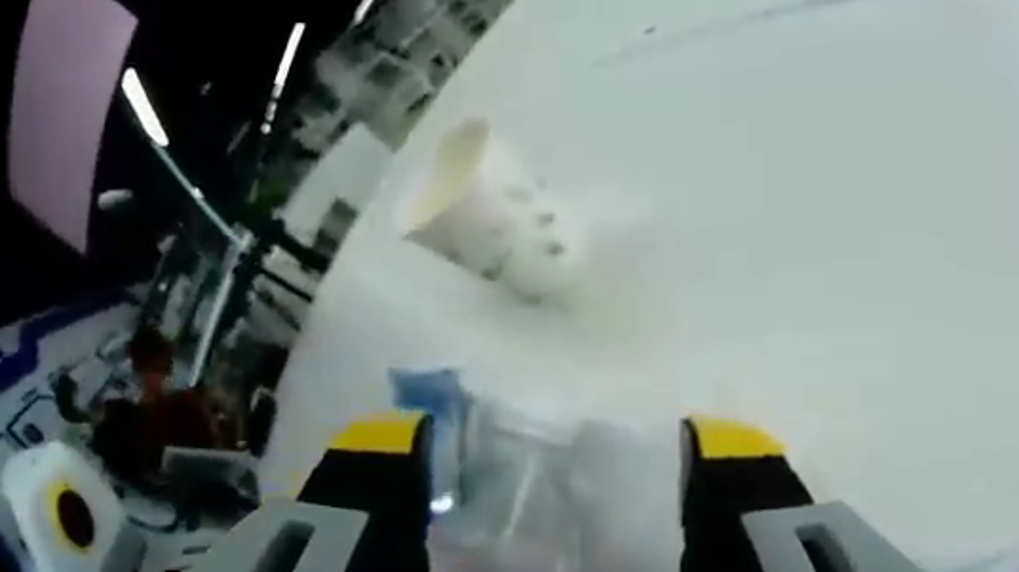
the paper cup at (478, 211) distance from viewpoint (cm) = 16
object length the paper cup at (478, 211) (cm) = 9
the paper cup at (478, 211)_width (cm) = 5
